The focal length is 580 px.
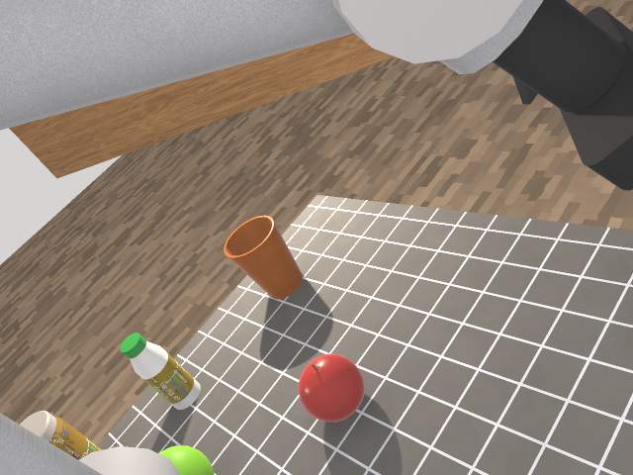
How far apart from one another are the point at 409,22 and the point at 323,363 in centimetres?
40.9

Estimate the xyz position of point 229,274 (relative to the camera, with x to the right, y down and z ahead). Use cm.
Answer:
(-41.4, 17.7, 279.5)

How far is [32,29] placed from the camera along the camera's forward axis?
24.7 centimetres

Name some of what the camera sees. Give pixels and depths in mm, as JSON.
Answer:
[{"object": "cup", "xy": [265, 257], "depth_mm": 783}, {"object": "bottle", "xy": [161, 371], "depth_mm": 733}]

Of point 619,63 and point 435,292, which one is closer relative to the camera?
point 619,63

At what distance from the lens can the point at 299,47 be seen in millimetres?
306

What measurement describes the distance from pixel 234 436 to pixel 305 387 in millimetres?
143

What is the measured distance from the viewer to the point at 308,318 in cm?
77.7

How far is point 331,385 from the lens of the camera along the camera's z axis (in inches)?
23.22

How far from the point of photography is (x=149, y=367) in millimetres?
724

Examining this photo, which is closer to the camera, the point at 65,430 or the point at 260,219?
the point at 65,430

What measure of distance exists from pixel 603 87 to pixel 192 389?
2.017 ft

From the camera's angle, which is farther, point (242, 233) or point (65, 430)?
point (242, 233)

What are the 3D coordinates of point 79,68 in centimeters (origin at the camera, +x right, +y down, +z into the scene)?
(-10.6, -7.5, 26.1)

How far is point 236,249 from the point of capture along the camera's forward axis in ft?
2.731

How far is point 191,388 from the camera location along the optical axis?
766mm

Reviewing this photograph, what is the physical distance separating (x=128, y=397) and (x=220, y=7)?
97.50 inches

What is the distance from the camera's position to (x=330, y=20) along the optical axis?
28.6 cm
